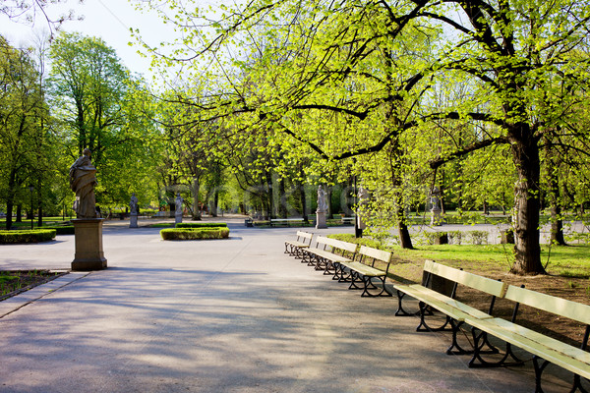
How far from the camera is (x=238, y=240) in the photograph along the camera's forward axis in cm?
1956

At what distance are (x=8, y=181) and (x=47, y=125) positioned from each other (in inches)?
183

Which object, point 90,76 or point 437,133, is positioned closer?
point 437,133

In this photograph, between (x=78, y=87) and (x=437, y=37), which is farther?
(x=78, y=87)

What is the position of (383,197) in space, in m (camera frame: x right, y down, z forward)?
(2.13, 0.04, 9.77)

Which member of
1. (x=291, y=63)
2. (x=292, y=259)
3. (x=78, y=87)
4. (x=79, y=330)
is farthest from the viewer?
(x=78, y=87)

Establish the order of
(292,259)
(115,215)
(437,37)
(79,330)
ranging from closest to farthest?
(79,330), (437,37), (292,259), (115,215)

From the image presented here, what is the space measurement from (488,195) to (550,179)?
54.9 inches

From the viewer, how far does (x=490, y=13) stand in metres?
7.43

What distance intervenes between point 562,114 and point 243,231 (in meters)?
21.9

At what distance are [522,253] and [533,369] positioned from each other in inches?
194

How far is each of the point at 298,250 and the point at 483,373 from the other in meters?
10.0

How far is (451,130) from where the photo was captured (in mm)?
10359

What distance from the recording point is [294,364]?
13.3 ft

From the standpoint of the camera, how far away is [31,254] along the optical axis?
14.4m

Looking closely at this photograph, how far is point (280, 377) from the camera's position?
147 inches

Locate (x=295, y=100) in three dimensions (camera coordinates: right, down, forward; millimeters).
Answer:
(9, -1681, 7145)

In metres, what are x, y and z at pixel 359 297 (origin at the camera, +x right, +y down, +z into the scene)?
(1.14, 1.79, 7.22)

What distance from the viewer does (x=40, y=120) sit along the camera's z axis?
2761 centimetres

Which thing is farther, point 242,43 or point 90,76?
point 90,76

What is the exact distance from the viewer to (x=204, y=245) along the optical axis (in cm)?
1727

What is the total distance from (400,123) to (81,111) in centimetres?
3231

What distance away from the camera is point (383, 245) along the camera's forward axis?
11273mm
